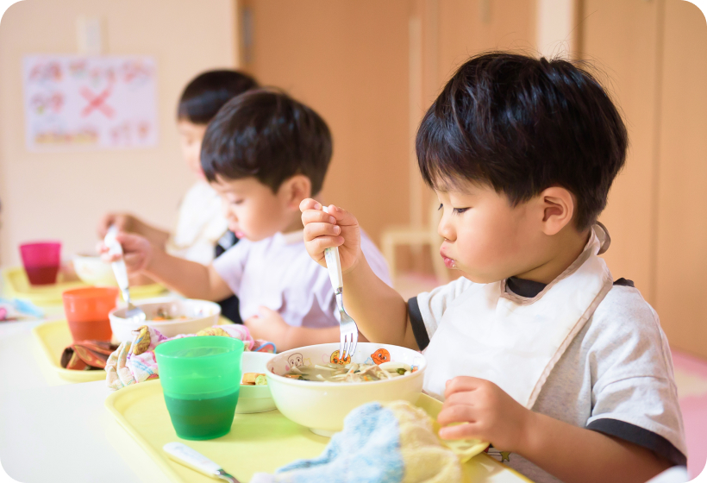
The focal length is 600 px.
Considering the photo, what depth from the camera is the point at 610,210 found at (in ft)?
9.99

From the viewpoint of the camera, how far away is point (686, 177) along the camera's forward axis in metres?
2.66

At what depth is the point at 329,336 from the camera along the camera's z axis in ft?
3.66

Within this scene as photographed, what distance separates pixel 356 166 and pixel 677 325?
269 cm

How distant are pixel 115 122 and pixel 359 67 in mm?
1891

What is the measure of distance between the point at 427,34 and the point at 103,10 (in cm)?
234

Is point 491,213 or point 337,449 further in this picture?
point 491,213

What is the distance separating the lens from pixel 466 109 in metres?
0.80

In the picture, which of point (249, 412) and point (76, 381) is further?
point (76, 381)

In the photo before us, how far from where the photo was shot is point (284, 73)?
427 centimetres

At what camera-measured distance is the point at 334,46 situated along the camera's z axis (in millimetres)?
4484

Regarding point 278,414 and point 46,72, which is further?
point 46,72

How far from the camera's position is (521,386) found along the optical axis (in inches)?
30.3

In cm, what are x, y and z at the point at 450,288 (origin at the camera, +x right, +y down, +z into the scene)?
(16, 8, 102)

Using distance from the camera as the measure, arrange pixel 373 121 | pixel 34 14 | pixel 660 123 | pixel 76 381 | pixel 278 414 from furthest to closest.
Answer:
pixel 373 121
pixel 34 14
pixel 660 123
pixel 76 381
pixel 278 414

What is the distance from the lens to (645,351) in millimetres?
695

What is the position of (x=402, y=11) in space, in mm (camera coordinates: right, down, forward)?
(385, -1818, 4738)

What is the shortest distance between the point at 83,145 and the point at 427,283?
2588 millimetres

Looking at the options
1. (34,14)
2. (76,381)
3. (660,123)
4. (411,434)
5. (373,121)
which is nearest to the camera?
(411,434)

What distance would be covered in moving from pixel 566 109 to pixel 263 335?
0.66 m

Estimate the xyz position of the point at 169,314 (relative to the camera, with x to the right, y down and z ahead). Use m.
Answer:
(-0.33, 0.13, 1.08)

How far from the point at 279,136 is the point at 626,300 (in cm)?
89

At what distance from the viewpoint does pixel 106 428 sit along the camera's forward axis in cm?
70
